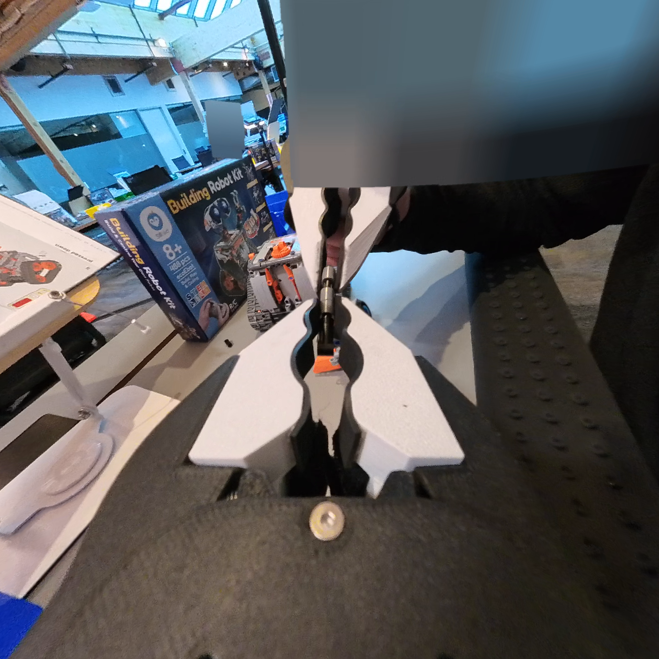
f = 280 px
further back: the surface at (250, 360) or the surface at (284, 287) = The surface at (284, 287).
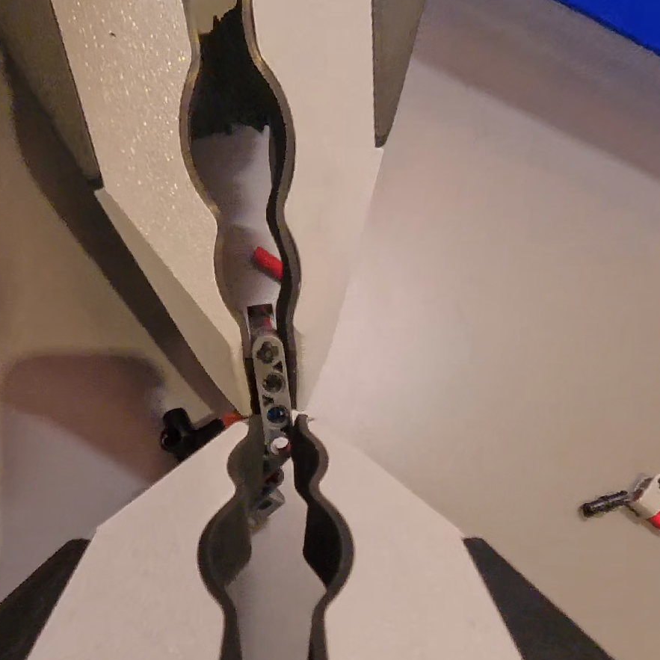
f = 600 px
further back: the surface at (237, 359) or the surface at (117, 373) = The surface at (117, 373).
